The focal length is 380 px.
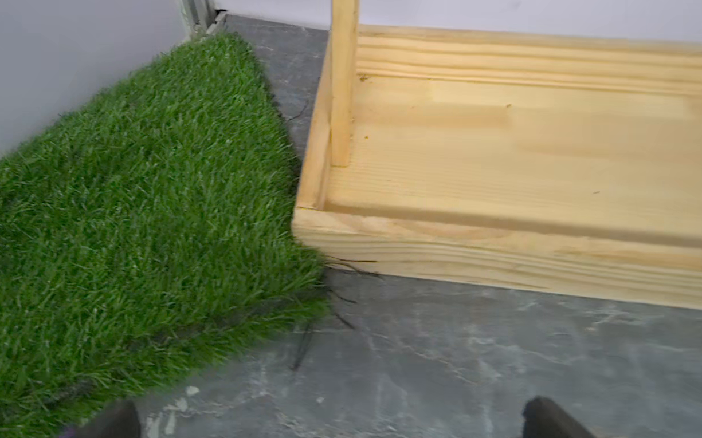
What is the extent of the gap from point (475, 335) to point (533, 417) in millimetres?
195

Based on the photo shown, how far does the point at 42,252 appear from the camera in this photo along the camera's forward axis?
0.269m

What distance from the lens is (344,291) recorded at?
0.296 m

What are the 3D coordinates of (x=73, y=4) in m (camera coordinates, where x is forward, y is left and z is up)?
(0.347, 0.271, 0.195)

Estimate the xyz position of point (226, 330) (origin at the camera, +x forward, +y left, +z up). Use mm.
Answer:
(238, 79, -65)

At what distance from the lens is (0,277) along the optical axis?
0.834ft

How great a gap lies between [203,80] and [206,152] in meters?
0.117

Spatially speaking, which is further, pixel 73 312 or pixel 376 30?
pixel 376 30

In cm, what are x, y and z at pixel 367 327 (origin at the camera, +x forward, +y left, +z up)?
(28.2, -1.0, -7.3)

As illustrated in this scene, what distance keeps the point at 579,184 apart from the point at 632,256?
0.098 m

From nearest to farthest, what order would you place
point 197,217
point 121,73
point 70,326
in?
point 70,326 < point 197,217 < point 121,73

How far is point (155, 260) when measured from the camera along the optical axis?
0.874 feet

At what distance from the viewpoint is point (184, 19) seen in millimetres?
482

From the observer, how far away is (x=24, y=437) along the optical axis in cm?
19.7

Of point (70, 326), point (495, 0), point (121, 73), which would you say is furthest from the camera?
point (495, 0)

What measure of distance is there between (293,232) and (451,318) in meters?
0.128

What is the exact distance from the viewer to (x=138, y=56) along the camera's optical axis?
1.407 ft

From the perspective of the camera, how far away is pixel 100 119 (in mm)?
326

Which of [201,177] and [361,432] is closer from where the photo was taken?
[361,432]

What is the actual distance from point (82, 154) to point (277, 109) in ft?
0.588

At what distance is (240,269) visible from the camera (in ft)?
0.845

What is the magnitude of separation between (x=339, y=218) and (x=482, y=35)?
27.1 cm

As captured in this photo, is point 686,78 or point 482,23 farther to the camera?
point 482,23
